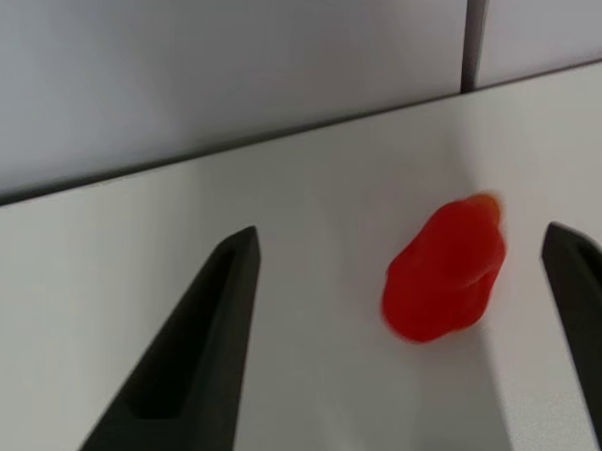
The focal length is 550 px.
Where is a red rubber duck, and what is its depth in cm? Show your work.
Pixel: (443, 272)
Endpoints: (415, 238), (487, 301)
Span in the image = √((487 - 415)² + (301 - 238)²) = 96 px
Actual span ≈ 3.5 cm
Depth = focal length · actual span / span in the image = 550 · 3.5 / 96 = 20.1 cm
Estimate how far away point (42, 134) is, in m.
0.210
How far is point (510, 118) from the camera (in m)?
0.220
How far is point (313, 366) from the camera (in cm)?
21.9
